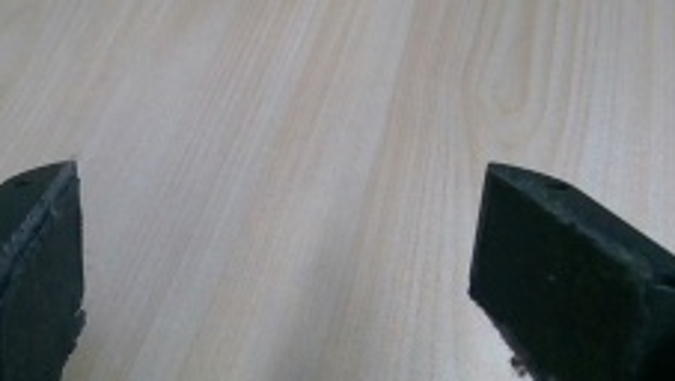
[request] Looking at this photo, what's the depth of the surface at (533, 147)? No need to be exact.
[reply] Around 20 cm.
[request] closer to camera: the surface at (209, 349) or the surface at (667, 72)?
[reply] The surface at (209, 349).
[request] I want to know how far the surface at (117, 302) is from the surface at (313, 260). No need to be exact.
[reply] Looks like 5 cm.
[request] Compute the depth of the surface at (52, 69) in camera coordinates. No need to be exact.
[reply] It's 20 cm away.
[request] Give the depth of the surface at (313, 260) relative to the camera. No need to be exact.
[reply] It's roughly 17 cm from the lens.
